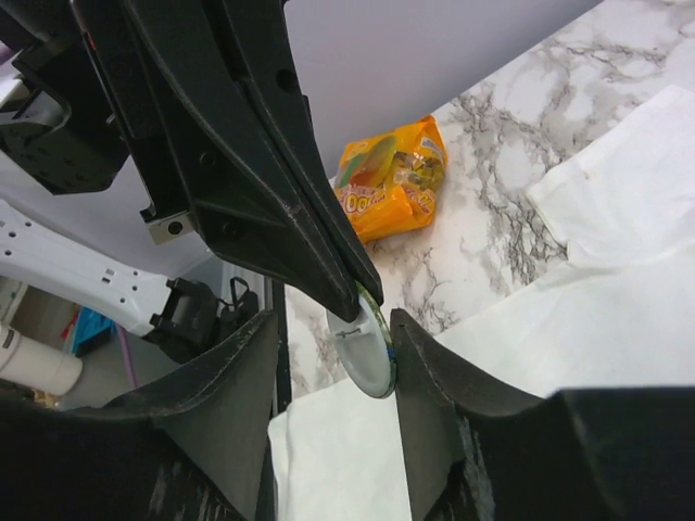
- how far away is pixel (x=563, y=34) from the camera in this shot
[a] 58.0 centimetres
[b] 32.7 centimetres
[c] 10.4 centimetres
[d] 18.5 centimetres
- a
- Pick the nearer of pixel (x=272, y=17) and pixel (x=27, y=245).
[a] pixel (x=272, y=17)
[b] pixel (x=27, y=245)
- a
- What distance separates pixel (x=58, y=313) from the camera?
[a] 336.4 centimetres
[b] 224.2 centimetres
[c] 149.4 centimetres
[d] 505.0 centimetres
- b
